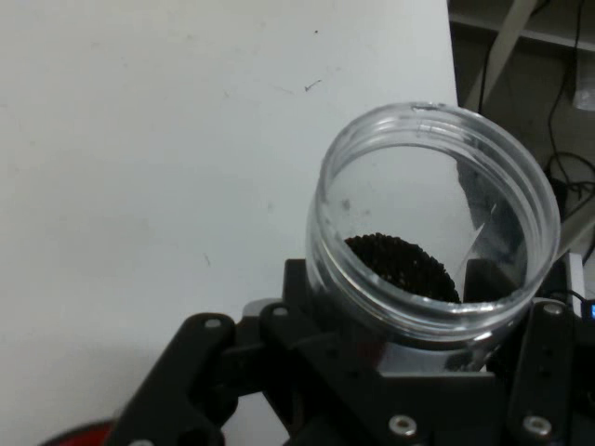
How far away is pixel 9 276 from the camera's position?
0.392 meters

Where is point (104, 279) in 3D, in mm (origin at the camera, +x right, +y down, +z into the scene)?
(-137, 40, 400)

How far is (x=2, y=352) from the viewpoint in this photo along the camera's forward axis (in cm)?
36.4

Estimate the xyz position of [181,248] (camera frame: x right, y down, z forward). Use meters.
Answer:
(-0.087, 0.020, 0.420)

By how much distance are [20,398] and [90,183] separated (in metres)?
0.166

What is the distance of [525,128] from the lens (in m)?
1.309

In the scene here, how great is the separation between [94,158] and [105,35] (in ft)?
0.482

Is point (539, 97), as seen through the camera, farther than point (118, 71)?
Yes

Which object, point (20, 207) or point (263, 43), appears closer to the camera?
point (20, 207)

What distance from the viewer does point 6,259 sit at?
0.399 meters

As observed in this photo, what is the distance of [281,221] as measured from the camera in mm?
443

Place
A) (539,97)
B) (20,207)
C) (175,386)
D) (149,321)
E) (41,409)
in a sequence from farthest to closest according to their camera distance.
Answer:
(539,97), (20,207), (149,321), (41,409), (175,386)

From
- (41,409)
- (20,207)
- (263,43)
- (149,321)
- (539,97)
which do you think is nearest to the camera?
(41,409)

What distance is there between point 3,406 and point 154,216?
0.162 meters

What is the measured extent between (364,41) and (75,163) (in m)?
0.307

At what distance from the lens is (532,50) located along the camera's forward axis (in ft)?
4.806

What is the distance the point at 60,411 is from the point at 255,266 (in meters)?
0.158

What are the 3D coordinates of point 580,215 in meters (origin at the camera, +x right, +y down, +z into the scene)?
(0.420, -0.011, 0.844)

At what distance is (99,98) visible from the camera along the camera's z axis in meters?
0.489

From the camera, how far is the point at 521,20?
1.073 metres

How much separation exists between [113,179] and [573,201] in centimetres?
104.1

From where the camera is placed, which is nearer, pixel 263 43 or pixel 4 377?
pixel 4 377

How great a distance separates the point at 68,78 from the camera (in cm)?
49.7
